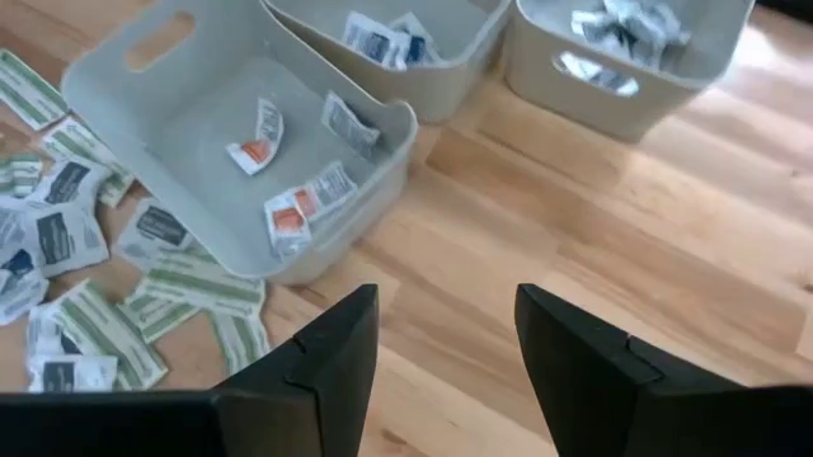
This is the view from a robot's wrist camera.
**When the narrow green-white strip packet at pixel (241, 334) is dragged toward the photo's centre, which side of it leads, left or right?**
right

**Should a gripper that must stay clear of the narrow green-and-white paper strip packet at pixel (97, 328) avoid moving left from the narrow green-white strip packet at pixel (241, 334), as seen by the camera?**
yes

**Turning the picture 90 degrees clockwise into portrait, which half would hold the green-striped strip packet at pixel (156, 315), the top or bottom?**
top

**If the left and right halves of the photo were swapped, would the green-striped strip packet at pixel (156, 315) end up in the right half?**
yes

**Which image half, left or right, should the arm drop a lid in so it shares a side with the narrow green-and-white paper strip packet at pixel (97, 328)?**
left

